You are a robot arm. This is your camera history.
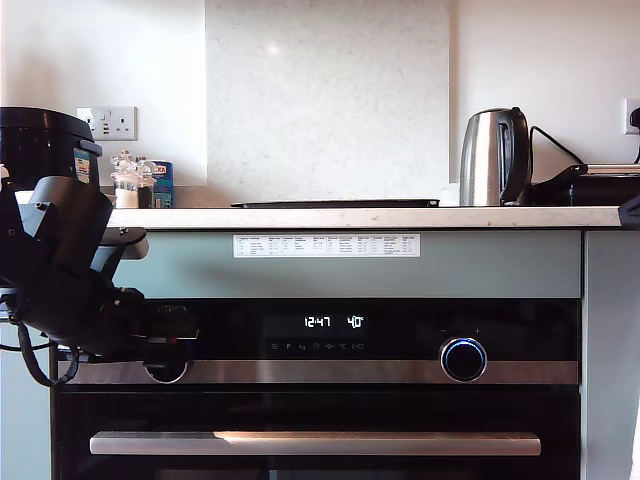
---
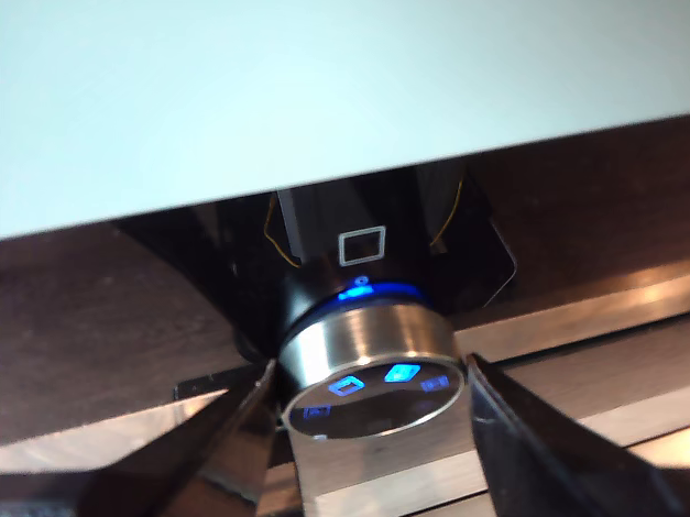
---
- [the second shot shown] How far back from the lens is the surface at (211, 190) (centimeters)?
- The z-distance from the camera to the surface at (211, 190) is 9.2 cm.
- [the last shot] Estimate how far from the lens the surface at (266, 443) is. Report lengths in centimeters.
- The distance between the lens and the surface at (266, 443) is 11.8 cm.
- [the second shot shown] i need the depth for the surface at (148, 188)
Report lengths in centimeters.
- The z-distance from the camera to the surface at (148, 188) is 9.0 cm.
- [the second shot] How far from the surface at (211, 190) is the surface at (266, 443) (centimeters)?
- A straight line from the surface at (266, 443) to the surface at (211, 190) would be 6.2 cm long.
